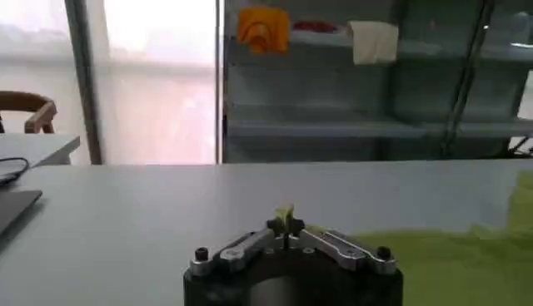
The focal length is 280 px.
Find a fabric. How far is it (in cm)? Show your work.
Location: (263, 22)
Opposite edges: (237, 30), (288, 30)
Size in the image = 288 - 237 = 51 px
Actual size ≈ 18.3 cm
Depth = focal length × actual size / size in the image = 280 × 18.3 / 51 = 100.5 cm
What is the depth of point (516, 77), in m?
1.716
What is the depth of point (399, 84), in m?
1.456
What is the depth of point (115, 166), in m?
0.499
